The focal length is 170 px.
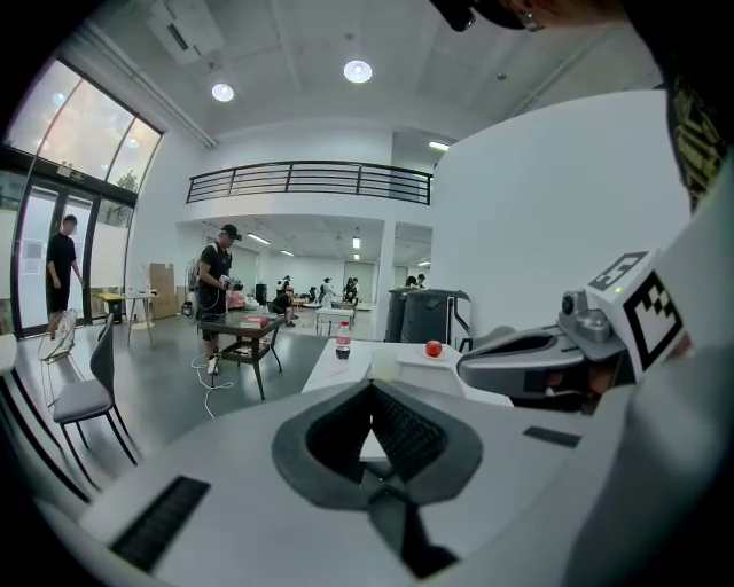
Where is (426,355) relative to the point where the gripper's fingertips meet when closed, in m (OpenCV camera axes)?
(0.274, 0.244, 0.678)

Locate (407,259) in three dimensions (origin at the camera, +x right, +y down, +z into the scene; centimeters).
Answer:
(122.8, -107.4, 517.0)

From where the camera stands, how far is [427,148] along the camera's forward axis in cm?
403.9

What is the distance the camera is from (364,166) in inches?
125.87

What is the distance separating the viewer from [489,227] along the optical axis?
161.4cm

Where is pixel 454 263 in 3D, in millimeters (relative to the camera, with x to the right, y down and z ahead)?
(1260, -457, 2333)

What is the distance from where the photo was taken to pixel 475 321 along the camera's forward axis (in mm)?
1766

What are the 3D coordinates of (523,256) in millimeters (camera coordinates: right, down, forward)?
(1343, -332, 1179)

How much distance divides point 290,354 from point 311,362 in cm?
41.1

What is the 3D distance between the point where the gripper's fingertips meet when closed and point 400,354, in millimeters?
732

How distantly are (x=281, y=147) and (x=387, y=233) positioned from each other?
132.43 inches

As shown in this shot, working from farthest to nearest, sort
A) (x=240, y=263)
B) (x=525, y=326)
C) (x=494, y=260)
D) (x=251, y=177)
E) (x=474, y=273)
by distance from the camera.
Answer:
(x=240, y=263)
(x=251, y=177)
(x=474, y=273)
(x=494, y=260)
(x=525, y=326)

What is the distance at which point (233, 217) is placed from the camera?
125.96 inches

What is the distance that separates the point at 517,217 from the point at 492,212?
1.261 ft

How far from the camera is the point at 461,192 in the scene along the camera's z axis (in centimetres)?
214.3

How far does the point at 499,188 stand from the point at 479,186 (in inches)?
15.12

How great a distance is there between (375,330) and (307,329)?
2.172 m

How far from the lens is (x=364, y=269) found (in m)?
5.750

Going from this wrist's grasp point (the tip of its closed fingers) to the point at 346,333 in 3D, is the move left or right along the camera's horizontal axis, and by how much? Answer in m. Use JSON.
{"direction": "left", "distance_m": 0.091}

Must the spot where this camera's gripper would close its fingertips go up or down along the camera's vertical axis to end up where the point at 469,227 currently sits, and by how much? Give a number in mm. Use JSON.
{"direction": "up", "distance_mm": 927}

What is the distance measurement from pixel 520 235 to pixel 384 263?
2.223 m

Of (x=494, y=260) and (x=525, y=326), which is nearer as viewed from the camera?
(x=525, y=326)

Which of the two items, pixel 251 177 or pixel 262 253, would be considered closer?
pixel 251 177

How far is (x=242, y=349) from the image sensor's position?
4.823ft

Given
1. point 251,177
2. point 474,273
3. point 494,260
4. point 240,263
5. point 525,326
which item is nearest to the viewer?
point 525,326

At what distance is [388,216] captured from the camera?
3.139m

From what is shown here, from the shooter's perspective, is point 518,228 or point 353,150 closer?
point 518,228
